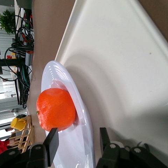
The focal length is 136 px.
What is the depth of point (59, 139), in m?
0.302
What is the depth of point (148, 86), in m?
0.109
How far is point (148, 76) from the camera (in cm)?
10.8
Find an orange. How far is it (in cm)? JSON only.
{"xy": [55, 113], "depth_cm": 20.9}
